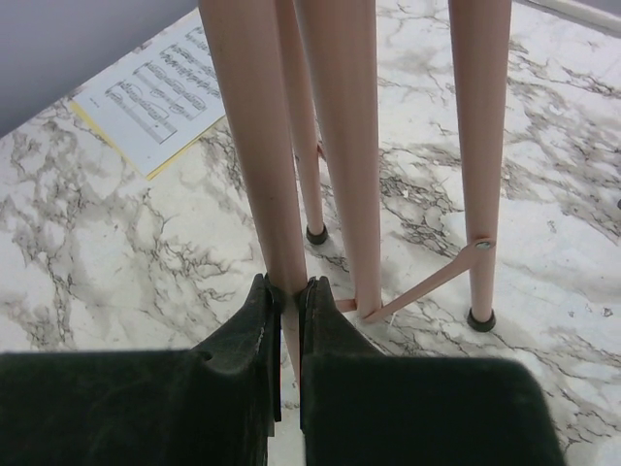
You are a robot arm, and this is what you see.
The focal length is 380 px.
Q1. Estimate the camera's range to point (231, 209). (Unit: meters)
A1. About 0.390 m.

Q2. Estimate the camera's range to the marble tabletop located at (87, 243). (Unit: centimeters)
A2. About 40.1 cm.

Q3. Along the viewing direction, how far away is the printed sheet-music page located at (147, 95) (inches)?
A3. About 19.6 in.

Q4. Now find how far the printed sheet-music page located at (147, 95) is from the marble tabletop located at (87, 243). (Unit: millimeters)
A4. About 217 mm.

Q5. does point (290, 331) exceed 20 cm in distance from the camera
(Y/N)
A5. N.

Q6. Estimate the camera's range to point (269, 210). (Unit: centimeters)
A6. About 10.6 cm.

